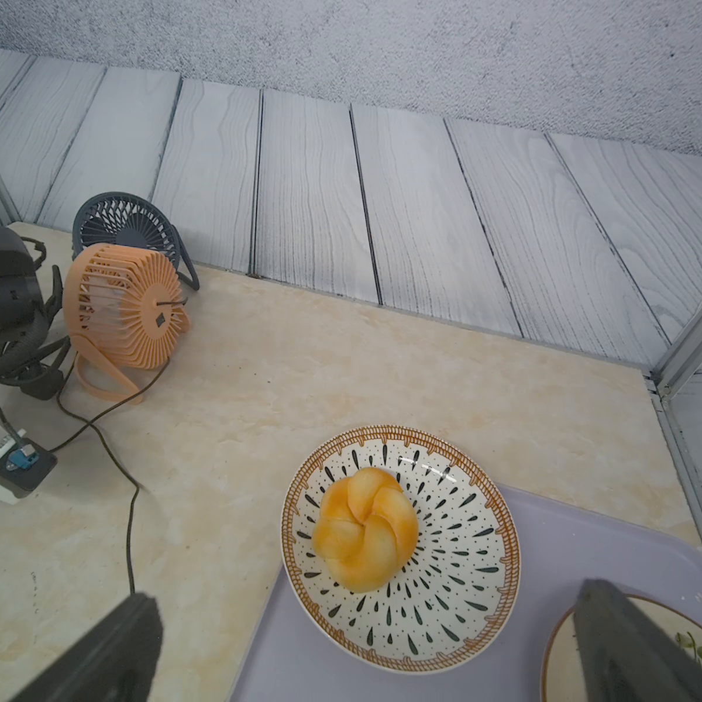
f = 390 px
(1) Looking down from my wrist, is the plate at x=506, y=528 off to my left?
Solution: nope
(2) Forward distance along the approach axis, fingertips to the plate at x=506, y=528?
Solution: It's 18.6 cm.
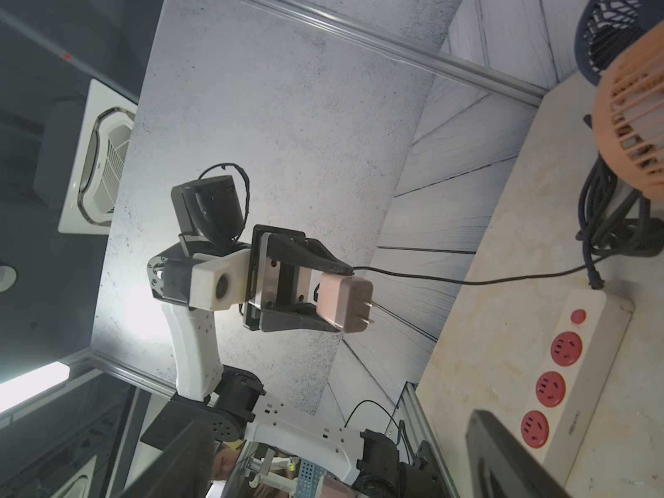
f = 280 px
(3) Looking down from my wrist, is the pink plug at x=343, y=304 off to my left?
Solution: nope
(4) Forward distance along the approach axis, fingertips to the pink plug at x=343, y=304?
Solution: It's 11.1 cm.
